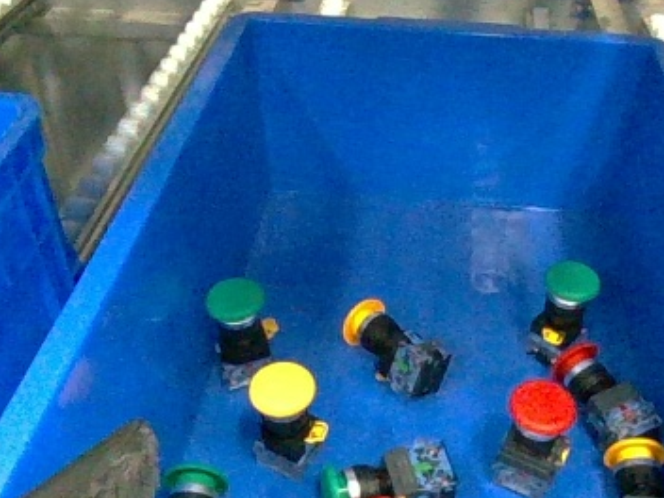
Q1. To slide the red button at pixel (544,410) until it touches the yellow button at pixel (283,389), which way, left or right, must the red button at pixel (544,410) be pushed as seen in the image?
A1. Left.

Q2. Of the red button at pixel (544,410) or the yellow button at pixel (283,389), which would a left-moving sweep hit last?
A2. The yellow button.

